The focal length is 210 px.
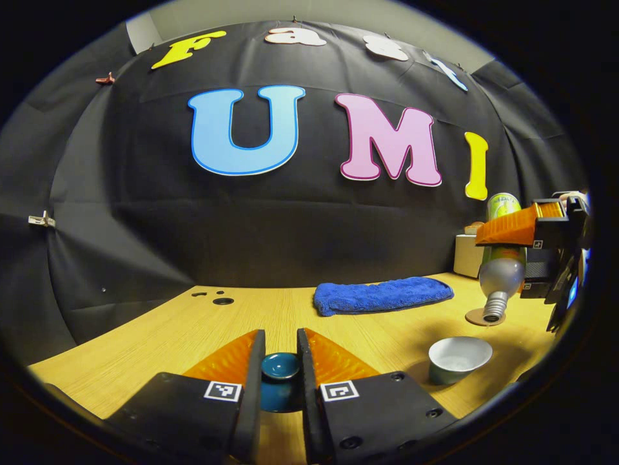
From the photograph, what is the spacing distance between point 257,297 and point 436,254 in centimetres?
64.6

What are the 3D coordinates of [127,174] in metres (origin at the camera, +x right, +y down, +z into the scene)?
(-0.527, -0.205, 0.411)

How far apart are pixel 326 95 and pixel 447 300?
0.73 metres

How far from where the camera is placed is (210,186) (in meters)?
0.49

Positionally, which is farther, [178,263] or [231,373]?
[178,263]

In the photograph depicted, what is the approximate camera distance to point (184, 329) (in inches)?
11.28

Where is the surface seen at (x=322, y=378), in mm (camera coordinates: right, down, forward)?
(9, 72, 69)

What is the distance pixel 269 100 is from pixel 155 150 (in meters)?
0.37

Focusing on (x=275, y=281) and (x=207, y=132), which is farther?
(x=275, y=281)

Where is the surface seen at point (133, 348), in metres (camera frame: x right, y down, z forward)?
(-0.253, 0.198, 0.174)

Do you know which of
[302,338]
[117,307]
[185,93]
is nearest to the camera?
[302,338]

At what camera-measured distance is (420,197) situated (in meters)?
0.61

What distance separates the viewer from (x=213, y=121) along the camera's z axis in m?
0.44

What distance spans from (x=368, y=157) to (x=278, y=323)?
0.54m

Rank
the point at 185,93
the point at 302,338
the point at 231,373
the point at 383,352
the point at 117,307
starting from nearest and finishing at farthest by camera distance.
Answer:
1. the point at 231,373
2. the point at 302,338
3. the point at 383,352
4. the point at 117,307
5. the point at 185,93

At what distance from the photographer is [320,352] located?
95 millimetres

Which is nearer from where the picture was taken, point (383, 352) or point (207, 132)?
point (383, 352)

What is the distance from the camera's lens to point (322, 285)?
1.922 ft

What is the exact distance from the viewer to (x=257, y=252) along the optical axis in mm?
560

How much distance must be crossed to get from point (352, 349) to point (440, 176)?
65.6 centimetres

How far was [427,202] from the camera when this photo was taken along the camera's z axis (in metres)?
0.61

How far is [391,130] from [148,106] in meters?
0.78

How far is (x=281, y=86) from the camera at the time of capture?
1.530 feet
